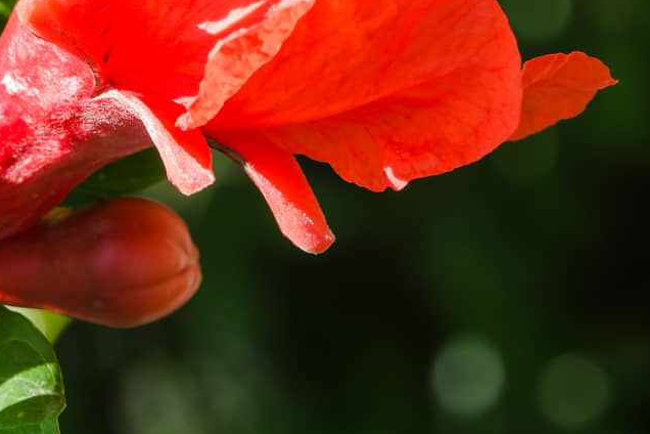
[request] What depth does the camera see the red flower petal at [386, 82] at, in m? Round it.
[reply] 0.17 meters.
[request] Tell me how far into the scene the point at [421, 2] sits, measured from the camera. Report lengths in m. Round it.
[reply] 0.17 meters.
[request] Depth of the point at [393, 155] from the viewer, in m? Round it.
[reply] 0.17 meters.
